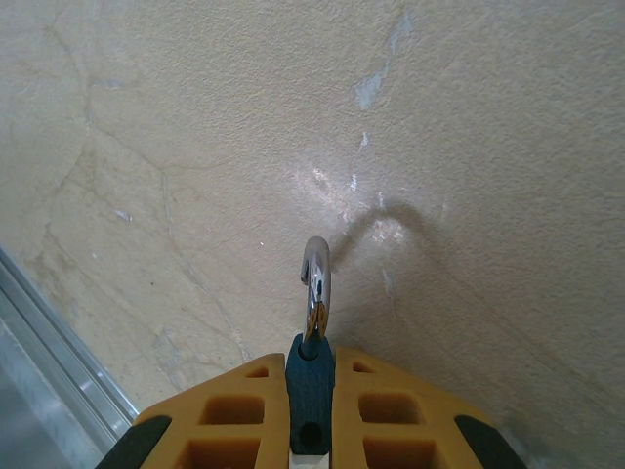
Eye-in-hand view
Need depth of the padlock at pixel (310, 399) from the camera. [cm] Maybe 7 cm.
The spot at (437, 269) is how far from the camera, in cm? Around 8 cm.
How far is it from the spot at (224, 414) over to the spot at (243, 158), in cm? The distance is about 6 cm.
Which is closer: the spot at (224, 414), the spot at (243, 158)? The spot at (224, 414) is nearer the lens.
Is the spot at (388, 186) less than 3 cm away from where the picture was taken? No.
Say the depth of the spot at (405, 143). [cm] Roughly 8 cm.
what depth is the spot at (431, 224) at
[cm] The camera is 8 cm from the spot at (431, 224).
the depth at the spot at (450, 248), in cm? The spot at (450, 248) sits about 8 cm away.
